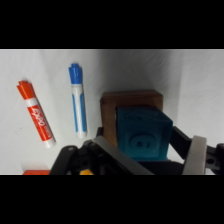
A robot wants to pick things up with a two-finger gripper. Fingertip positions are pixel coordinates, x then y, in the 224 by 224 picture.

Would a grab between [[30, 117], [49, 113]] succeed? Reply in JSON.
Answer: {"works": true}

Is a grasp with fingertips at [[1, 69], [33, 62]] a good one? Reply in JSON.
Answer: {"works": false, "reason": "misses"}

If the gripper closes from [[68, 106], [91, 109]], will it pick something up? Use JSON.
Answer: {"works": true}

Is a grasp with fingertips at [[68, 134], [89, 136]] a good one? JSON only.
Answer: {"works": false, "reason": "off_balance"}

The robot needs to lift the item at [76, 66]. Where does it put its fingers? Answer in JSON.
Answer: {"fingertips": [[67, 103], [91, 103]]}

